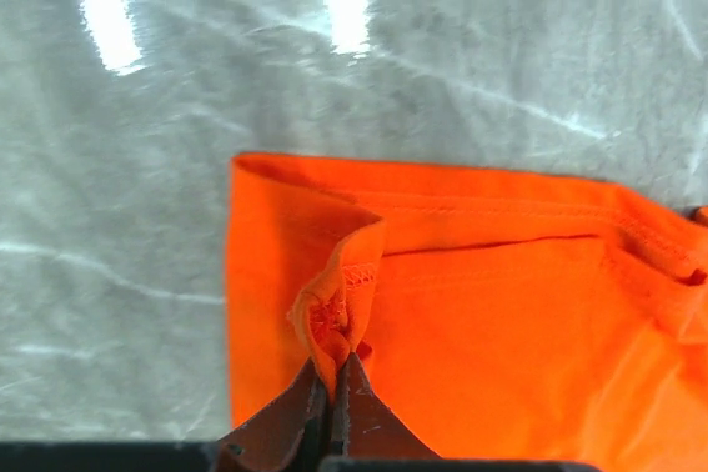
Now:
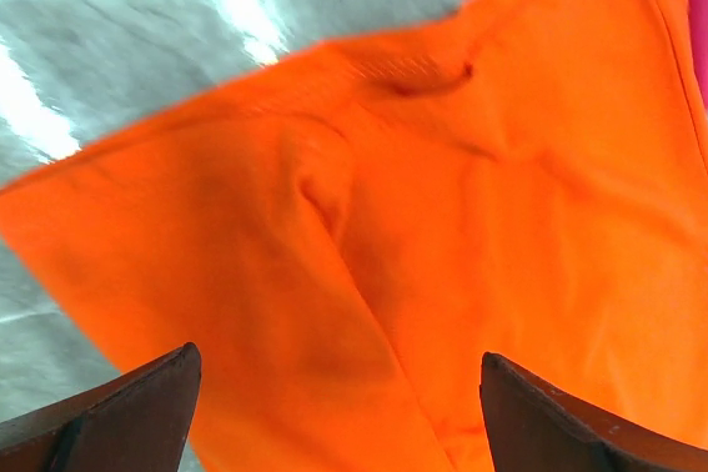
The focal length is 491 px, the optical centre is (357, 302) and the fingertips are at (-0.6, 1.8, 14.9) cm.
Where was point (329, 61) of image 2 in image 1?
[607, 200]
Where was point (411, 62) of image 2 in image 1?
[665, 241]
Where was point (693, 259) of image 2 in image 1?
out of view
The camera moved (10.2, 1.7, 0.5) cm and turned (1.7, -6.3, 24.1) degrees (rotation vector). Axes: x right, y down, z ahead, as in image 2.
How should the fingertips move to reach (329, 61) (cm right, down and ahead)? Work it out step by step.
In image 1: (607, 200)
Lens distortion: small
Without the rotation = (607, 200) rotated by (-1.7, 6.3, -24.1) degrees = (609, 100)
Parallax in x = 609 - 329 = 280 px
Pixels from centre = 609 - 357 = 252 px
Depth = (focal length * move right - pixels from centre * move ahead) / parallax = (491 * 10.2 - 252 * 0.5) / 280 = (5008.2 - 126) / 280 = 4882.2 / 280 = 17.4 cm
Right of the camera = (x - centre x) * depth / focal length = (329 - 357) * 17.4 / 491 = -1.0 cm
Down from the camera = (y - centre y) * depth / focal length = (61 - 302) * 17.4 / 491 = -8.5 cm
Offset = (right, down, depth) - fingertips = (-1.0, -8.5, 17.4) - (-0.6, 1.8, 14.9) = (-0.4, -10.3, 2.5) cm
If I closed now, would that point be between the fingertips? no
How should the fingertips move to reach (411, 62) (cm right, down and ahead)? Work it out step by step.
In image 1: (665, 241)
Lens distortion: small
Without the rotation = (665, 241) rotated by (-1.7, 6.3, -24.1) degrees = (688, 111)
Parallax in x = 688 - 411 = 277 px
Pixels from centre = 688 - 357 = 331 px
Depth = (focal length * move right - pixels from centre * move ahead) / parallax = (491 * 10.2 - 331 * 0.5) / 277 = (5008.2 - 165.5) / 277 = 4842.7 / 277 = 17.5 cm
Right of the camera = (x - centre x) * depth / focal length = (411 - 357) * 17.5 / 491 = 1.9 cm
Down from the camera = (y - centre y) * depth / focal length = (62 - 302) * 17.5 / 491 = -8.6 cm
Offset = (right, down, depth) - fingertips = (1.9, -8.6, 17.5) - (-0.6, 1.8, 14.9) = (2.5, -10.4, 2.6) cm
If I closed now, would that point be between the fingertips? no
